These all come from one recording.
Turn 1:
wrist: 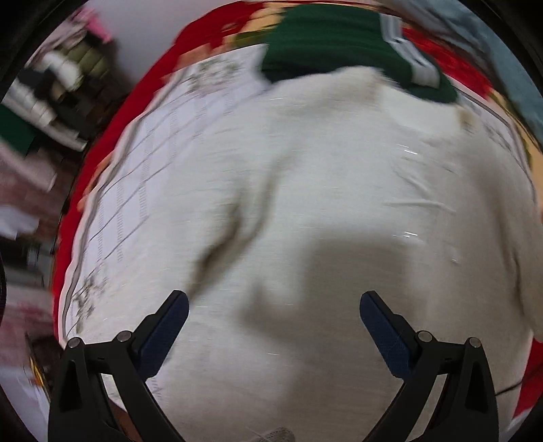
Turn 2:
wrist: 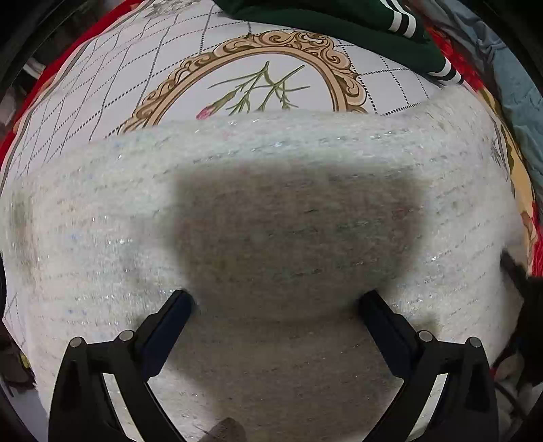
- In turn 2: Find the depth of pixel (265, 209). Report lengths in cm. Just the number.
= 9.7
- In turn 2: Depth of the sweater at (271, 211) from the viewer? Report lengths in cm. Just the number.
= 9.7
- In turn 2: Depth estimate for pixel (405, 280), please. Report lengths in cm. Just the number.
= 10.0
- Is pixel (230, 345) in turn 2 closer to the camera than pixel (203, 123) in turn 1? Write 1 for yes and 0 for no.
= 1
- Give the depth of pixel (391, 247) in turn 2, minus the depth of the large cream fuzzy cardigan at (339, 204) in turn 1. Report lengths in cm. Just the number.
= -11.0
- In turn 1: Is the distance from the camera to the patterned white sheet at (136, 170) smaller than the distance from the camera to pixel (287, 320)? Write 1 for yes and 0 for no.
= 0
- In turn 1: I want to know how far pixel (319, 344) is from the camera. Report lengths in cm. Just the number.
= 17.7
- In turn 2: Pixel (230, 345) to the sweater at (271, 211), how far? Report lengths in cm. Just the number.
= 7.2
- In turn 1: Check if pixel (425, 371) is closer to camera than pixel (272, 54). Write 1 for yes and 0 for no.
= 1
